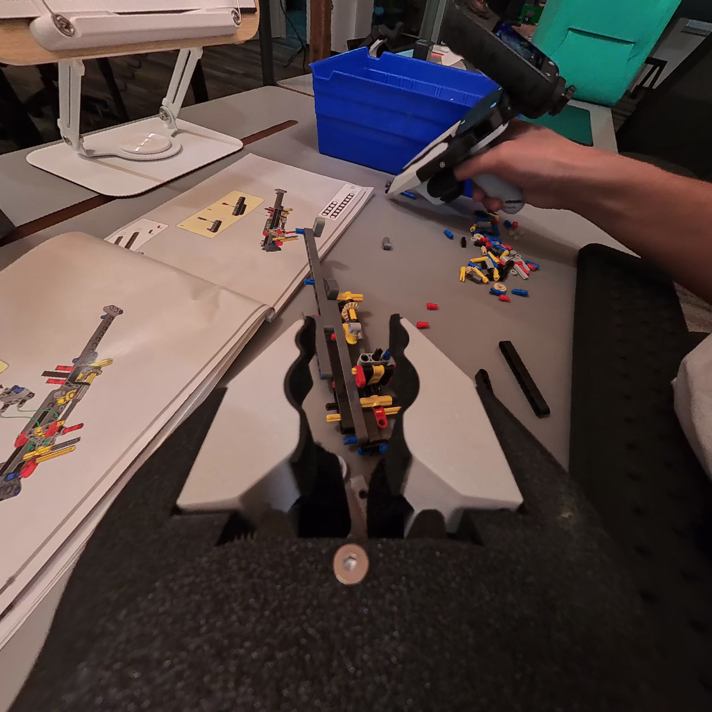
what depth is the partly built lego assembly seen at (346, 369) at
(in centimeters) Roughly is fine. 20 cm
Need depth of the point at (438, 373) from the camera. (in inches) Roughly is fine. 4 in
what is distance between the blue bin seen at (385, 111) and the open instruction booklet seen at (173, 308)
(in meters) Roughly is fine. 0.38 m
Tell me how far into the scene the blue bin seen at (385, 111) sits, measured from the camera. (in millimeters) 397 mm
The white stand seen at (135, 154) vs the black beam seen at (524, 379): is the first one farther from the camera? Yes
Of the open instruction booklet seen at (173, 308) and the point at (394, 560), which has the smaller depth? The point at (394, 560)
